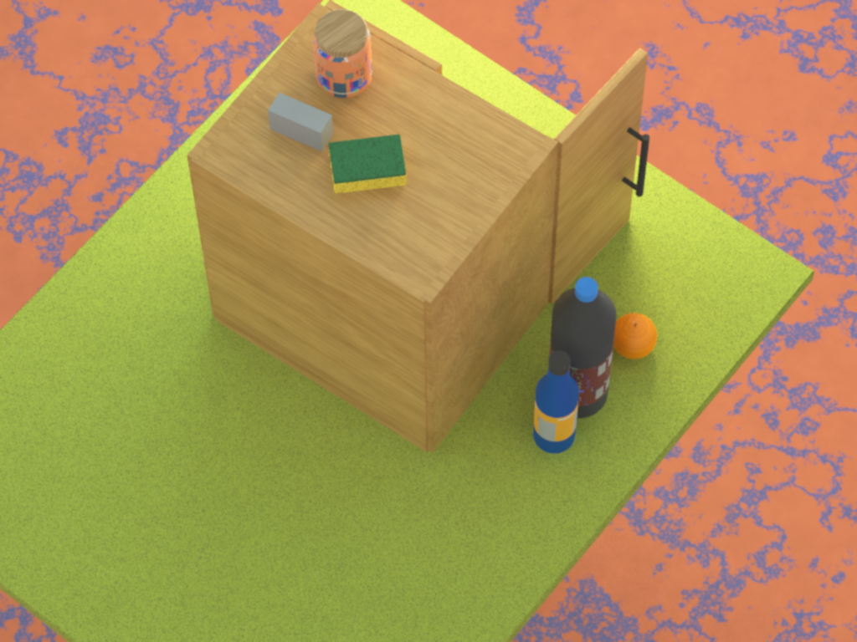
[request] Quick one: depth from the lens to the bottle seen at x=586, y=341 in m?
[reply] 3.77
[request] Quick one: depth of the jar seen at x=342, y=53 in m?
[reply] 3.62
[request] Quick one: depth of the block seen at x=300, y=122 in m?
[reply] 3.64
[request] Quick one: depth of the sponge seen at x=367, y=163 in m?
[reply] 3.62
